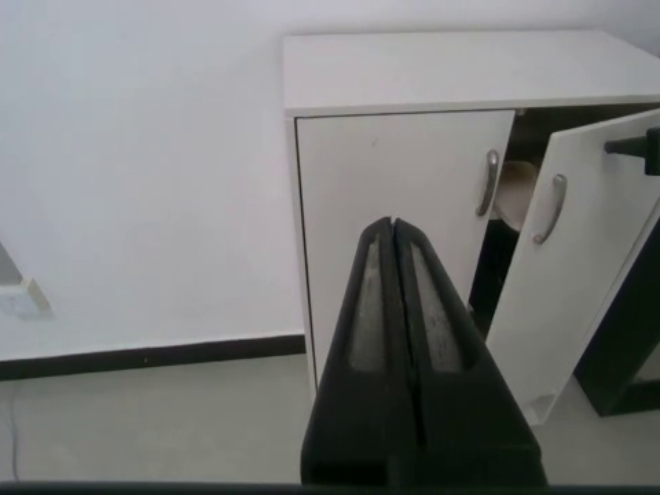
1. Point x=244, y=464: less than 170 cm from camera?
yes
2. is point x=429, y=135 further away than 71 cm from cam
no
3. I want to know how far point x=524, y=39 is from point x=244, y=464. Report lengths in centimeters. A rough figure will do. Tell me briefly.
In the real scene, point x=524, y=39 and point x=244, y=464 are separated by 101 cm, point to point.
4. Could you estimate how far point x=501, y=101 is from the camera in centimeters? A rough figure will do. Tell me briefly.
Point x=501, y=101 has a depth from the camera of 50 cm.
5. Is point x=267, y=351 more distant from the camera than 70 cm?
yes
